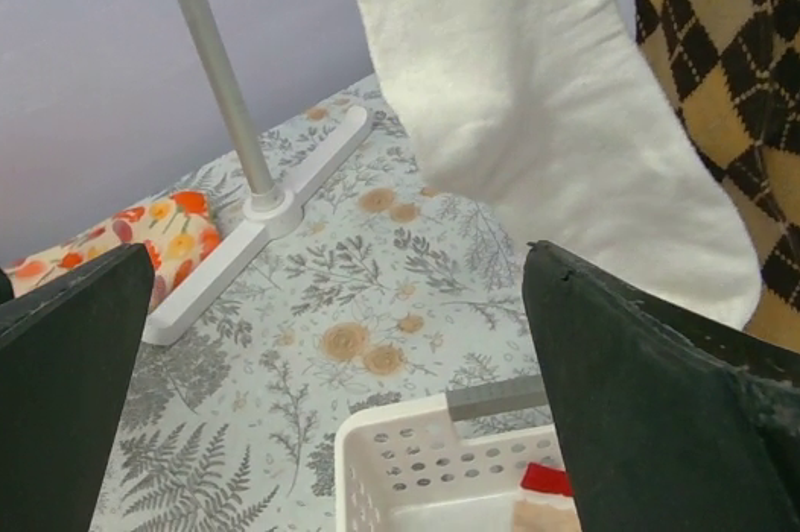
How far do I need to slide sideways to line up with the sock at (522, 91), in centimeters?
6.6 cm right.

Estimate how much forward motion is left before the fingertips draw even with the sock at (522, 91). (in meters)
Something like 0.091 m.

